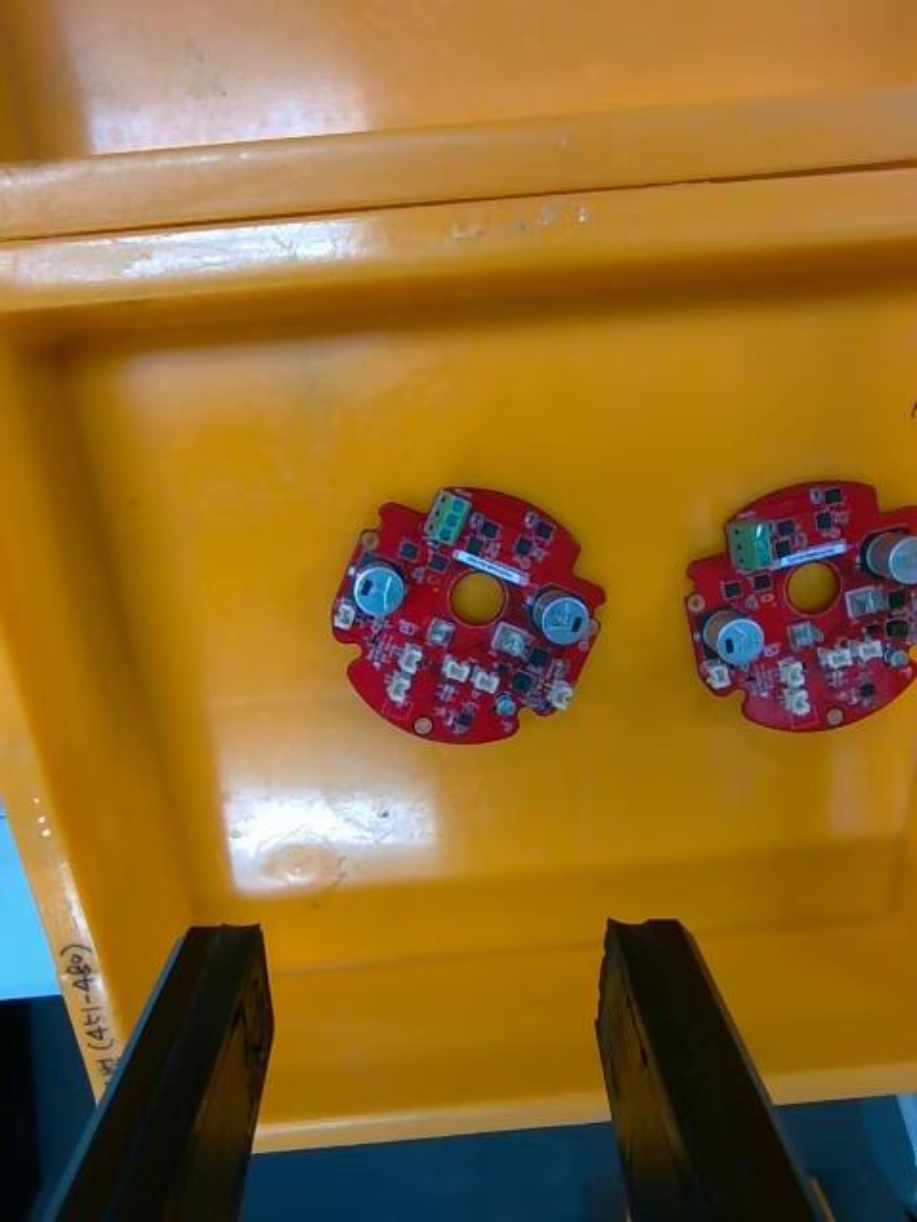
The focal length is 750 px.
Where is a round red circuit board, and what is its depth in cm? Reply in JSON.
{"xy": [400, 587], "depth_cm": 25.4}
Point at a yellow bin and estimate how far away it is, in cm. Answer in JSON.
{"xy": [220, 298], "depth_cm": 18.4}
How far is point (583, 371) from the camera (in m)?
0.25
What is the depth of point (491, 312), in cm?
23.9
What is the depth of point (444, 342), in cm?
24.2
